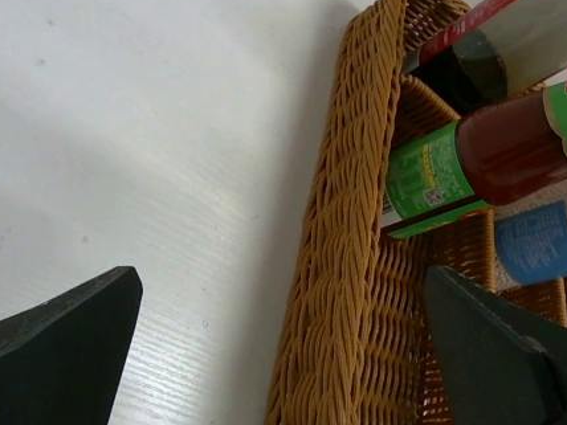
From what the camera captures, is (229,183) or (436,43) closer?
(229,183)

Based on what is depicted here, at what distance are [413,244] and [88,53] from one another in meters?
0.23

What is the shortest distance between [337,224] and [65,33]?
0.17 m

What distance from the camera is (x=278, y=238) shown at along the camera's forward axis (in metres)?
0.29

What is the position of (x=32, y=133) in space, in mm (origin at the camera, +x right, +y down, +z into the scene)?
(-110, -35, 229)

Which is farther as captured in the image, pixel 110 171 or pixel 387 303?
pixel 387 303

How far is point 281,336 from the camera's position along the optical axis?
0.27 metres

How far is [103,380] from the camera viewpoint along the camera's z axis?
0.403 feet

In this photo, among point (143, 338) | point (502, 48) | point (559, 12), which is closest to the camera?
point (143, 338)

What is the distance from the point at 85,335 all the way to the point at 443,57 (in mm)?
291

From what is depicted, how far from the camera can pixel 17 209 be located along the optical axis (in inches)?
8.44

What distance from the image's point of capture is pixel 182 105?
0.28 metres

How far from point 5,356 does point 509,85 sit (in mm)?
321

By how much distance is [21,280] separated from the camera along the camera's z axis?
0.678 ft

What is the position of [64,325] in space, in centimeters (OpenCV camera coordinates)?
(-4.3, 2.2, 10.3)

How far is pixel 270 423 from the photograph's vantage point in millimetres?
240

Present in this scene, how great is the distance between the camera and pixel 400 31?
0.33 m

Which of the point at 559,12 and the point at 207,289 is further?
the point at 559,12

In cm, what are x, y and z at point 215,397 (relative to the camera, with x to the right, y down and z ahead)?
(-3.2, 8.6, 23.8)

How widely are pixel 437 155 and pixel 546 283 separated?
15.8 centimetres

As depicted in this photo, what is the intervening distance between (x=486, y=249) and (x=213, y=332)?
0.563ft

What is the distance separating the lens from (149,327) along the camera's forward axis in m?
0.23

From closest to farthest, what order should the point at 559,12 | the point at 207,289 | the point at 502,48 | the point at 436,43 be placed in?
the point at 207,289
the point at 559,12
the point at 502,48
the point at 436,43
